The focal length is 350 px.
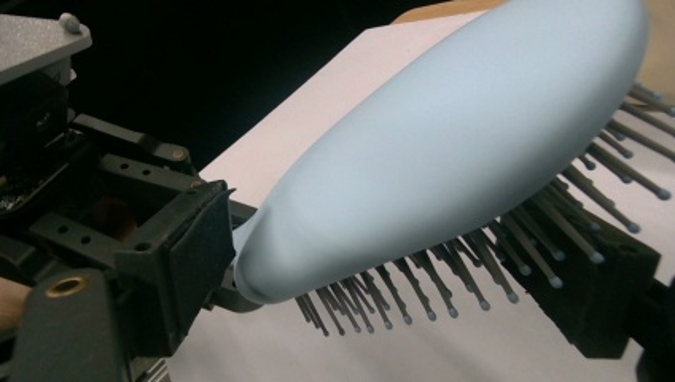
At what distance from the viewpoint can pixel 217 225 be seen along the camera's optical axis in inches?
3.46

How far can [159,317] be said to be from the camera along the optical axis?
0.070 metres

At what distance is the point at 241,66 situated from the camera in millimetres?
1125

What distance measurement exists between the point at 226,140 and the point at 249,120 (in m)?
0.106

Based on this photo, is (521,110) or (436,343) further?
(436,343)

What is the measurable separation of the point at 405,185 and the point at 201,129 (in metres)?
1.133

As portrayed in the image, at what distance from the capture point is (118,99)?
0.931 meters

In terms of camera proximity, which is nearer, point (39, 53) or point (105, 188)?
point (39, 53)

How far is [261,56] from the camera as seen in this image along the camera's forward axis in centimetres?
116.4

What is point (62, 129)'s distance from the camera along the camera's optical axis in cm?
14.0

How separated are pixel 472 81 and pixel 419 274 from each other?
0.164 metres

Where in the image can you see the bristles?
(499, 274)

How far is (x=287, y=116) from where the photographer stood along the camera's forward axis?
475 millimetres

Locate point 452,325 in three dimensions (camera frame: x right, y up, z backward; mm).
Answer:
(60, -68, -176)

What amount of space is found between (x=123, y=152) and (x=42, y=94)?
0.045m

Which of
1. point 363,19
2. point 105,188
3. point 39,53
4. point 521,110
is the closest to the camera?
point 521,110

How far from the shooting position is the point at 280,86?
1236 millimetres

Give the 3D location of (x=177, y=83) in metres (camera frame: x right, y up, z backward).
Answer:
(-0.467, 0.320, -1.014)
